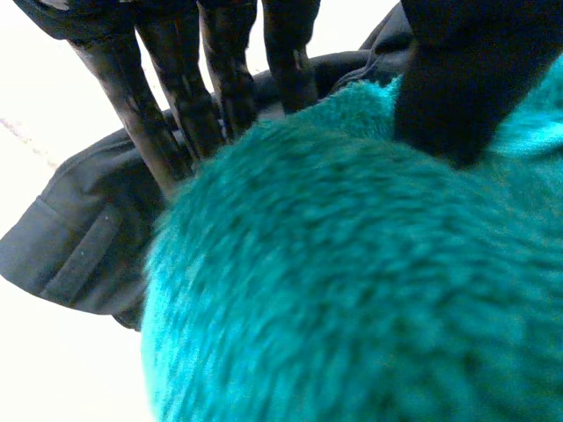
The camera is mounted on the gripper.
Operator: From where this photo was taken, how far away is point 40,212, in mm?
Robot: 173 mm.
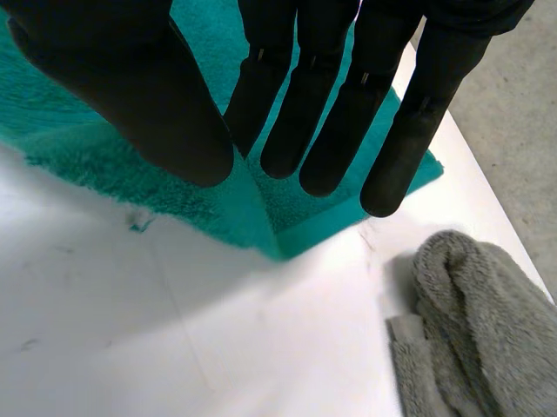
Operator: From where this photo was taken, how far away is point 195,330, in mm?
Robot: 151 mm.
